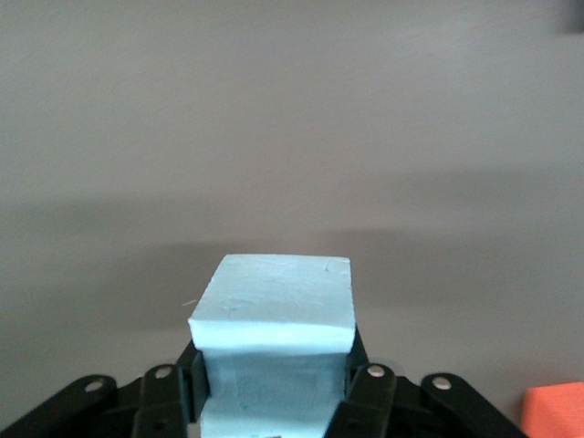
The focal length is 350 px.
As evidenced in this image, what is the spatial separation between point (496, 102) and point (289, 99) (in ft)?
0.558

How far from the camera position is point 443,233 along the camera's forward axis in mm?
317

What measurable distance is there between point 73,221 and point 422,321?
0.326m

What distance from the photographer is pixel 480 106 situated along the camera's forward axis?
287 millimetres

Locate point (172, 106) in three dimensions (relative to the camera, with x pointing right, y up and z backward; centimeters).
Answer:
(-9.4, 8.8, -27.0)

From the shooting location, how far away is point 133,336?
1.062 ft

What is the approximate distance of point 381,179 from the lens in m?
0.299

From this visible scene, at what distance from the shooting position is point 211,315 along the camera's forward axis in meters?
0.127

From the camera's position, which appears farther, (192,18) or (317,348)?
(192,18)

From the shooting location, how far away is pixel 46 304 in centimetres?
30.9

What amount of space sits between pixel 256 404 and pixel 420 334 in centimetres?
25.6

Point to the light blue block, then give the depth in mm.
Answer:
(275, 346), 126 mm

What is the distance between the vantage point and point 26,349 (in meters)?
0.320

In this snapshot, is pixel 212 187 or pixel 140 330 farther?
pixel 140 330

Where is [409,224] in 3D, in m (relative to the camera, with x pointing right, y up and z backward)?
(0.101, -0.003, -0.312)

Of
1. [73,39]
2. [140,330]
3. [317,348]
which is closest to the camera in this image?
[317,348]

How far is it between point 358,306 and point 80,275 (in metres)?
0.249

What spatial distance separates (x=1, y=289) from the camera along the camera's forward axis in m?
0.303
